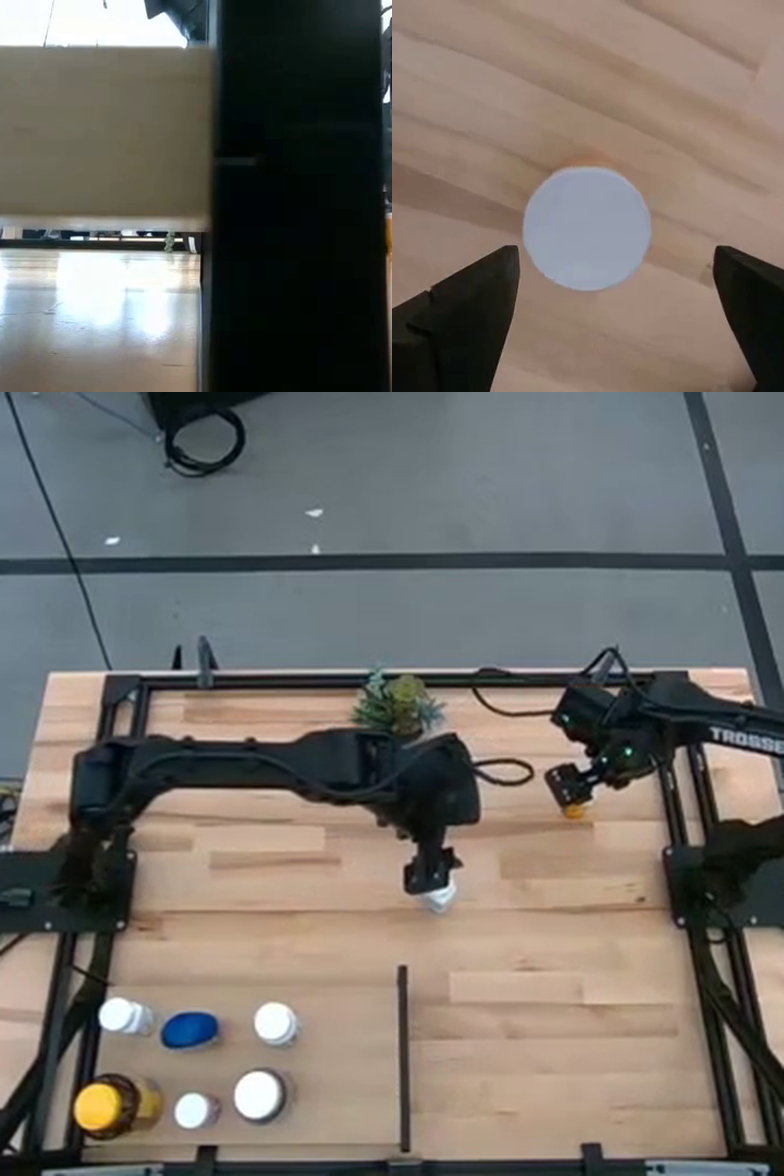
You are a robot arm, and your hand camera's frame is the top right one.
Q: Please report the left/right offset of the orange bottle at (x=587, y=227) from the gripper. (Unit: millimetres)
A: 10 millimetres to the left.
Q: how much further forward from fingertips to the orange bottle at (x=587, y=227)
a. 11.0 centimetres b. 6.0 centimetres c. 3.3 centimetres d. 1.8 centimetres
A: d. 1.8 centimetres
